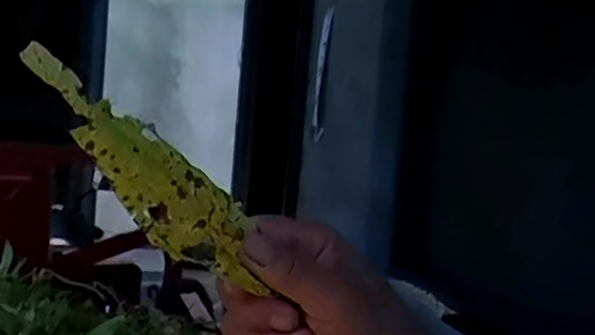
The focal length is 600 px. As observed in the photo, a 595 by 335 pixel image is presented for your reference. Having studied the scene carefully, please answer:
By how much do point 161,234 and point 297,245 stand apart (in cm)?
7.2

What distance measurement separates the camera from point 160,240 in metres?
0.26

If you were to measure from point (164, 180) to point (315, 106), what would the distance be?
6.954 ft

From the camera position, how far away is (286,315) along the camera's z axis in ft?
0.95

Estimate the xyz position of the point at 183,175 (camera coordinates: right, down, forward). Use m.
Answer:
(-0.052, 0.003, 0.275)

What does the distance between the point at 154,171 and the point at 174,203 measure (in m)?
0.02

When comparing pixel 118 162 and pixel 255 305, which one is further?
pixel 255 305

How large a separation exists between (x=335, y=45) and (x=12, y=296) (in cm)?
169.6

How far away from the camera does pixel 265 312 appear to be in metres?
0.29

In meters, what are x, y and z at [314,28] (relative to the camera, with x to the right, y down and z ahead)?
(0.070, -0.555, 2.424)

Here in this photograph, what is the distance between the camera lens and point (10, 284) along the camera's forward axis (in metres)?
0.73

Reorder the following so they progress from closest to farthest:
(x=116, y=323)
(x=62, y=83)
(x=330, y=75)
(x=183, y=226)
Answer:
(x=62, y=83), (x=183, y=226), (x=116, y=323), (x=330, y=75)

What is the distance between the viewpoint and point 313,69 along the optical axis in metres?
2.39

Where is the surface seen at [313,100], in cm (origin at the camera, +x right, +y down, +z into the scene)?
(6.1, -26.5, 238.1)

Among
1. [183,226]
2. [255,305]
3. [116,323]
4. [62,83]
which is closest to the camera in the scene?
[62,83]

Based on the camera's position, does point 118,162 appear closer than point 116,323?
Yes

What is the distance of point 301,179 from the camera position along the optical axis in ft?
8.14

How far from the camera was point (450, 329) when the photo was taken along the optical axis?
4.700ft

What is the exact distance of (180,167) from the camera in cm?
27.3

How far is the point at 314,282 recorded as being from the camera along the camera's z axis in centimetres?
29.3

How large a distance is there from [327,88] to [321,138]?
0.20 m

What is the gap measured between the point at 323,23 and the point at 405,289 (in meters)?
1.12
